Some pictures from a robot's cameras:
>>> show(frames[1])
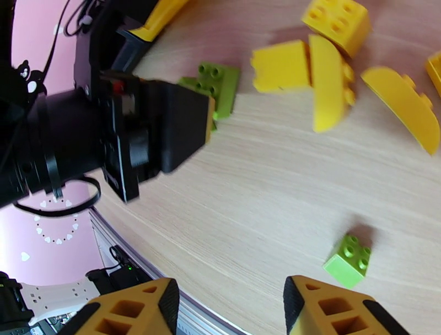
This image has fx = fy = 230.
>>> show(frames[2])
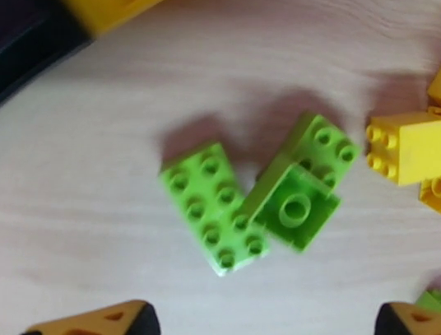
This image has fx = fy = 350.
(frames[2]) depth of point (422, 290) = 22.5 cm
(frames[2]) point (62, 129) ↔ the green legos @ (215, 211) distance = 9.1 cm
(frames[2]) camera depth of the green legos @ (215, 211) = 16.6 cm
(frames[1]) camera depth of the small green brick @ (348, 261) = 14.0 cm
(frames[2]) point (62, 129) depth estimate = 16.7 cm
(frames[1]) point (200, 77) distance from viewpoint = 19.1 cm
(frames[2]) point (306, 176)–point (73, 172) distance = 11.9 cm
